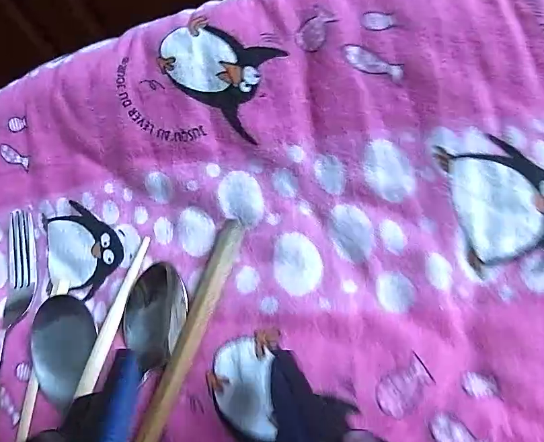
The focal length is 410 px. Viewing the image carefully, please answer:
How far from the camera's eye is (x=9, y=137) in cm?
19.9

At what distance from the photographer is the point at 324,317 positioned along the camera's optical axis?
143mm

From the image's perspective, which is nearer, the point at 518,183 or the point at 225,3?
the point at 518,183

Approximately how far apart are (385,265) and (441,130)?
0.056 m

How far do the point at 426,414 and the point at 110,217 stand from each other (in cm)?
15.8

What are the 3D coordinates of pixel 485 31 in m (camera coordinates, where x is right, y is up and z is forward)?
(0.091, 0.078, 0.142)

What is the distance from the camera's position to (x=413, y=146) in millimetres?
153

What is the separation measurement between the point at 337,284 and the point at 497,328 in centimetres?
6.1

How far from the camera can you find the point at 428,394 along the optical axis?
12.1 cm

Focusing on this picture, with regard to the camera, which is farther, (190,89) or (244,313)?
(190,89)

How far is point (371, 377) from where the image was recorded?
12.8cm

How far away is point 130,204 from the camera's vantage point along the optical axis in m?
0.184

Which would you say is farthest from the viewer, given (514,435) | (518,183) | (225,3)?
(225,3)

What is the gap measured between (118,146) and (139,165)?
14mm

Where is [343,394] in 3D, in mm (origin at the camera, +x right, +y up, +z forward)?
(25, -56, 128)

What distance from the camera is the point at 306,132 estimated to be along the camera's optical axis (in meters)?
0.165

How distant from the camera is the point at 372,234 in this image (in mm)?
151

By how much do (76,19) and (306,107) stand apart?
811mm

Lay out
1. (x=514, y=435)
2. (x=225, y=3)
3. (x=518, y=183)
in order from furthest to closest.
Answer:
(x=225, y=3) > (x=518, y=183) > (x=514, y=435)

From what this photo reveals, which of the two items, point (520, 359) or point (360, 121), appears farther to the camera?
point (360, 121)

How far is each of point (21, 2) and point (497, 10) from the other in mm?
890

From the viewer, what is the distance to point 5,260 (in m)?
0.199

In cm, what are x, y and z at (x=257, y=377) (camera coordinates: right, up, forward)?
(-0.4, -5.4, 13.8)
